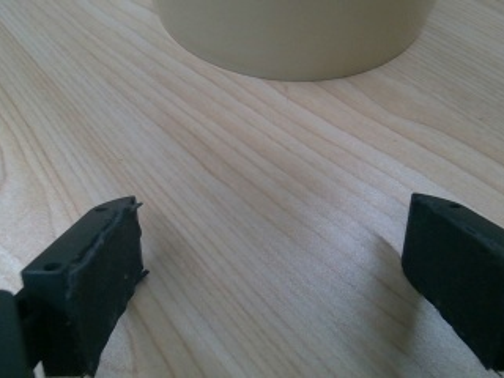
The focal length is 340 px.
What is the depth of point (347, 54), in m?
0.131
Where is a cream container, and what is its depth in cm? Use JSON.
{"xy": [296, 37], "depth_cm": 12.1}
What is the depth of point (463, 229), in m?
0.069
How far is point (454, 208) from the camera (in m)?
0.077
